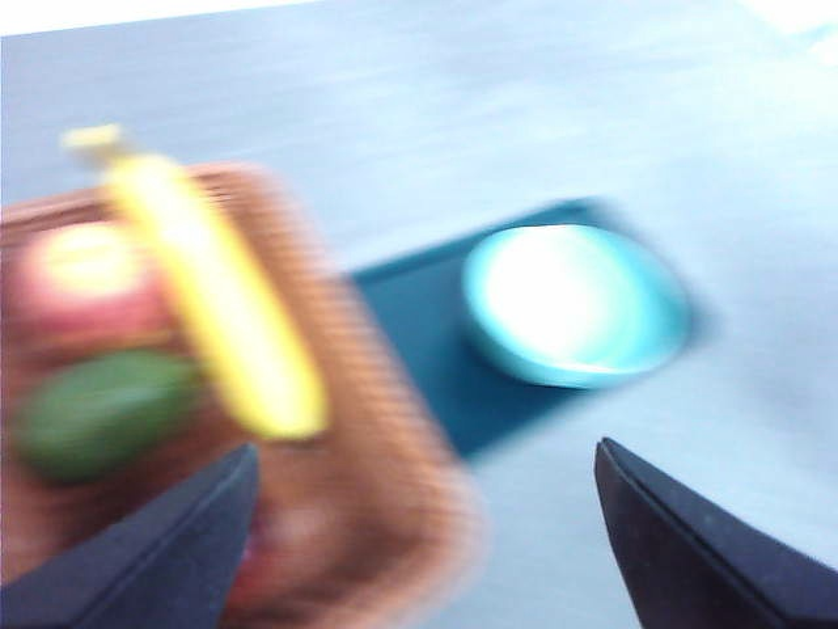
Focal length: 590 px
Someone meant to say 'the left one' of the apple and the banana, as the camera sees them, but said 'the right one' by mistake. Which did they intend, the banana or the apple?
the apple
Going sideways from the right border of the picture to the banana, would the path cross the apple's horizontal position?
no
